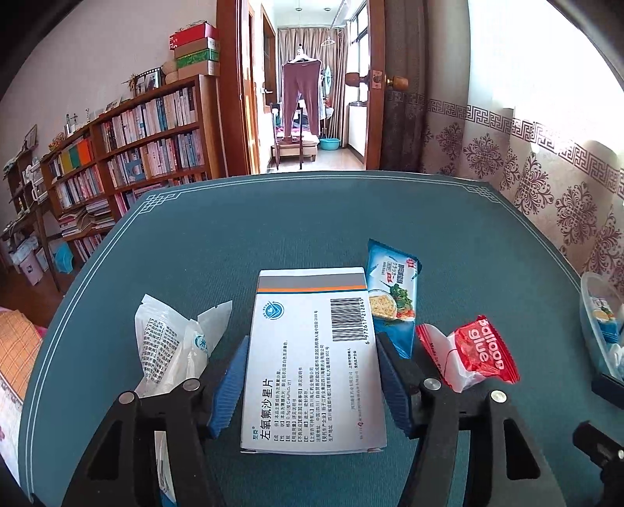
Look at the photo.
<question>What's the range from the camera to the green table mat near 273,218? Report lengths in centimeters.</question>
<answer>About 29.5 cm.</answer>
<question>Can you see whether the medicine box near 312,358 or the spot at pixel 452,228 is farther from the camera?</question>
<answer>The spot at pixel 452,228, it's more distant.</answer>
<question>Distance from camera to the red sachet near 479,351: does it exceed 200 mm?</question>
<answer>no</answer>
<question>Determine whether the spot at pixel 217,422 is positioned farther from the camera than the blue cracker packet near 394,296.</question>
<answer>no</answer>
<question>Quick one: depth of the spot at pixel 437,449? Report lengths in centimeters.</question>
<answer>It's about 4.5 cm away.</answer>
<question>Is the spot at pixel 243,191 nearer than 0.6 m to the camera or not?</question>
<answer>yes</answer>
